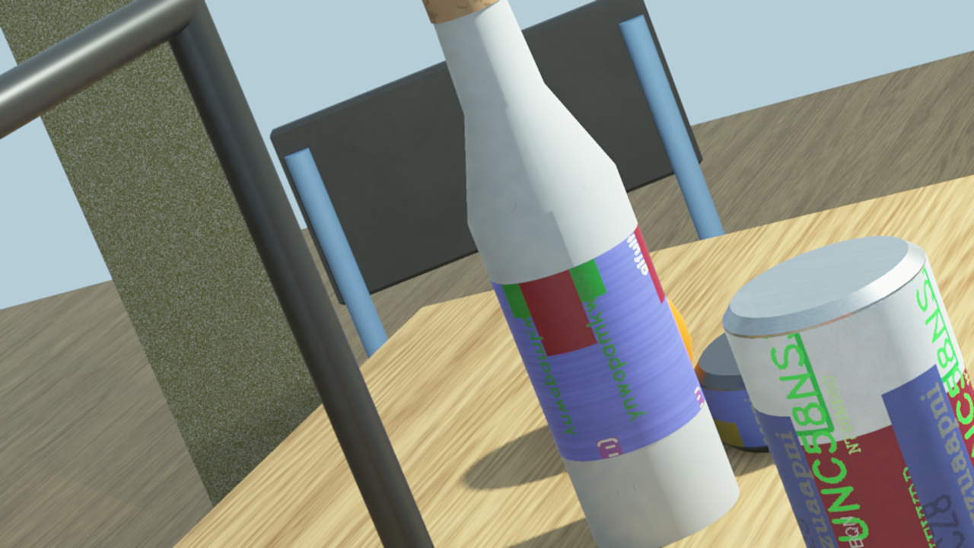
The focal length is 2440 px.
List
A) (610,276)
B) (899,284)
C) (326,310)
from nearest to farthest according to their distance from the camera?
(899,284) < (326,310) < (610,276)

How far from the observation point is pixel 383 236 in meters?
2.61

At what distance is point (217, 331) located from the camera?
394.6cm

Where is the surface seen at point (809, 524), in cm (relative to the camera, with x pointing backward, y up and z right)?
(-76.1, -7.8, 10.0)

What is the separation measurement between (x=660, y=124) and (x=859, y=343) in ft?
6.17

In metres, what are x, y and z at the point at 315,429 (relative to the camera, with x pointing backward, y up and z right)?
(-1.243, -0.079, -0.087)

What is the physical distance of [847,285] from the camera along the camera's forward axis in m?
0.74

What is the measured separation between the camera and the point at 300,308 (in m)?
0.83

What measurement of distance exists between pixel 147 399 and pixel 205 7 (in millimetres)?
4482

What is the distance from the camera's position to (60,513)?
4.67 meters

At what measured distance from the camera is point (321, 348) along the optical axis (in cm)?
83.7

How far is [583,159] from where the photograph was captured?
2.959 feet

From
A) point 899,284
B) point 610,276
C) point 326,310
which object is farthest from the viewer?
point 610,276

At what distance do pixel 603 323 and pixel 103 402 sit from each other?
179.10 inches

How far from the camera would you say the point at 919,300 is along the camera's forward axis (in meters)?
0.73

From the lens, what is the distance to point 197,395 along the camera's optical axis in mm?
4014

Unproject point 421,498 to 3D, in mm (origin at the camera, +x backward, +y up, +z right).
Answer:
(-1083, -100, -29)

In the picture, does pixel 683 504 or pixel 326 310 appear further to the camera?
pixel 683 504

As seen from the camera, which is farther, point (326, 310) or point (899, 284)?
point (326, 310)

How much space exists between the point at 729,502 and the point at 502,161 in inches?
6.33

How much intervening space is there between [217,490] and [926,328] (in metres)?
3.41

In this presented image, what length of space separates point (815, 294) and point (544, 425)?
1.267 ft
